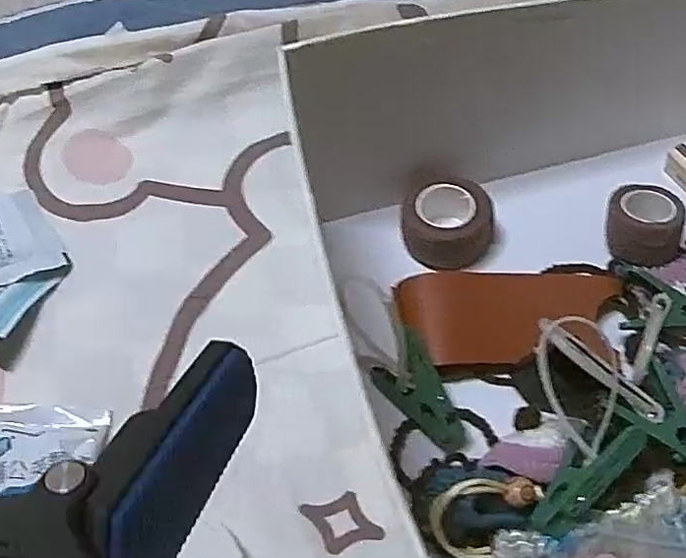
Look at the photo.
From where this photo was taken, how far away is pixel (386, 77)? I need it in cm. Digits only.

26.3

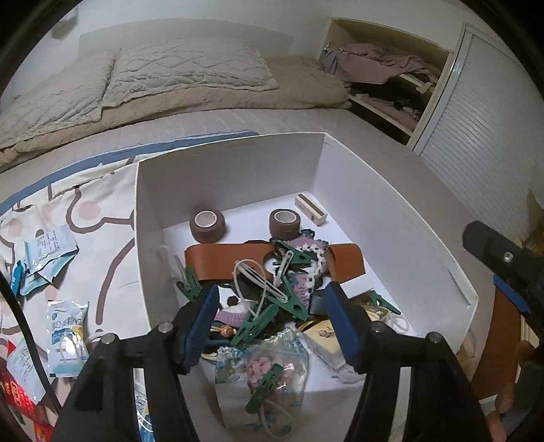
From where this photo was taken, how far away is pixel (306, 355)? I need it in cm. Digits only.

18.2

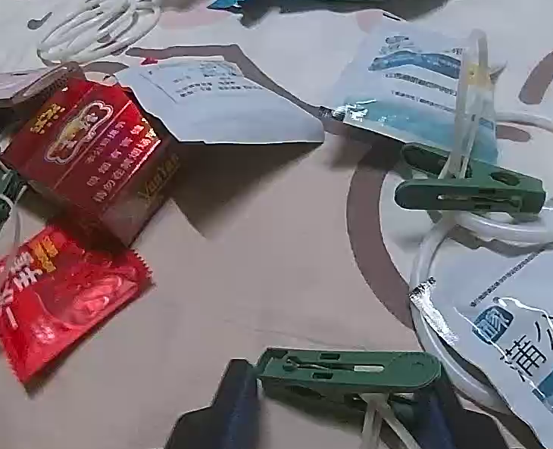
From where this photo was taken, how far away is pixel (485, 138)? I need it in cm. Digits only.

15.8

